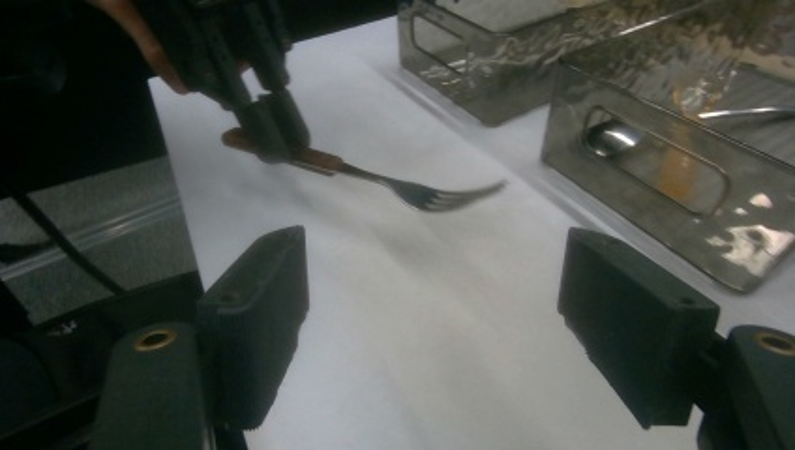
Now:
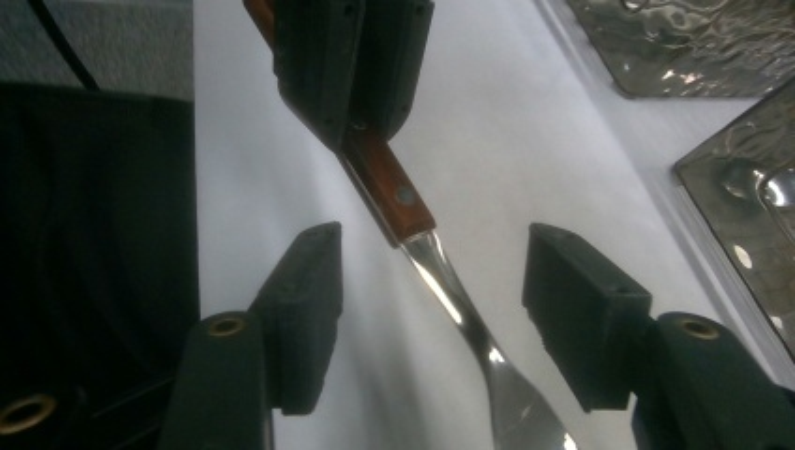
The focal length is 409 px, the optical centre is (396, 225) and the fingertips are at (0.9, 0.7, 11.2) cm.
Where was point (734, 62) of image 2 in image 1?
[550, 73]
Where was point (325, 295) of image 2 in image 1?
[279, 303]
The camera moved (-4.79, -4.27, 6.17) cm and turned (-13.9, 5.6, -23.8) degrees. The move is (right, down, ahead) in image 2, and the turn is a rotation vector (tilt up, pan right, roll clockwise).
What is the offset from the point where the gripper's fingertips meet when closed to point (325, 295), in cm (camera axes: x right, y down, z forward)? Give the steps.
Match in image 1: (279, 303)
Lens distortion: small
Corrected for the turn = (279, 303) rotated by (13.9, -5.6, 23.8) degrees = (234, 143)
Shift in y = 143 - 295 = -152 px
Pixels from centre = 143 - 225 = -82 px
Depth = (focal length * move down - pixels from centre * move ahead) / shift = (409 * (-4.27) - (-82) * 6.17) / (-152) = (-1746.43 - (-505.94)) / (-152) = -1240.49 / (-152) = 8.2 cm
Right of the camera = (x - centre x) * depth / focal length = (325 - 396) * 8.2 / 409 = -1.4 cm
Down from the camera = (y - centre y) * depth / focal length = (295 - 225) * 8.2 / 409 = 1.4 cm
From the fingertips = (right, down, depth) - fingertips = (-1.4, 1.4, 8.2) - (0.9, 0.7, 11.2) = (-2.3, 0.7, -3.0) cm
Between the fingers? maybe
